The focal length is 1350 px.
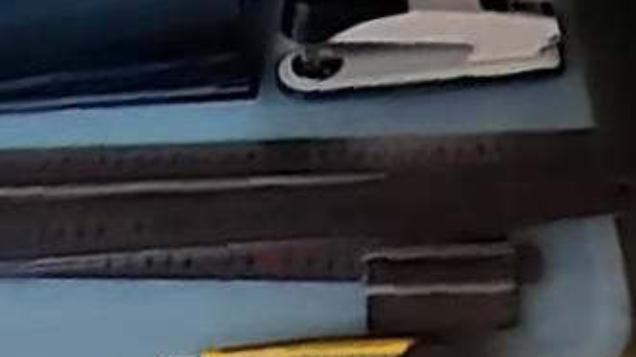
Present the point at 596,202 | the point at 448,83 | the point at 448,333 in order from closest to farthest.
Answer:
1. the point at 448,333
2. the point at 596,202
3. the point at 448,83

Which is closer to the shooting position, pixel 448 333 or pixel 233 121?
pixel 448 333

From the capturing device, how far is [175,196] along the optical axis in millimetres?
690

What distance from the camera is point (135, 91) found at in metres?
0.735

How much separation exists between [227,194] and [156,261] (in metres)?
0.053

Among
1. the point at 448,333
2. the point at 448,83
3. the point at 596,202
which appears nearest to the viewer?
the point at 448,333

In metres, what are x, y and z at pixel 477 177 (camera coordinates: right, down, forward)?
(0.081, 0.000, 0.693)

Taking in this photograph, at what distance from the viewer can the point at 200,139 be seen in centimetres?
73.0

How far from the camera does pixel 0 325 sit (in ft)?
2.102

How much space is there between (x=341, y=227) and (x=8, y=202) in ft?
0.569

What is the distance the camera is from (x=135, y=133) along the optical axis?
2.391 feet

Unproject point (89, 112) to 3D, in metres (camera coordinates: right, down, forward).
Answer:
(-0.123, -0.035, 0.730)

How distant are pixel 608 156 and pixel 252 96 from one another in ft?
0.627

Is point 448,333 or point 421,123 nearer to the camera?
point 448,333

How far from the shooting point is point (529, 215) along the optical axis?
66.9cm

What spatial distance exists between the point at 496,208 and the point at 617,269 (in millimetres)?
69

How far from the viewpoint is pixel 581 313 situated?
2.032 feet

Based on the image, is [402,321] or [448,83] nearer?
[402,321]

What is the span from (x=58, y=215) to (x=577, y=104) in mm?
280

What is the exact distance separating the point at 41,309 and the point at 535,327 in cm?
23.4

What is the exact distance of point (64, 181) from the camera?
0.708 metres

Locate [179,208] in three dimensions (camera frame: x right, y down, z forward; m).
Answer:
(-0.070, 0.015, 0.684)

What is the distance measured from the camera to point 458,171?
0.698 metres
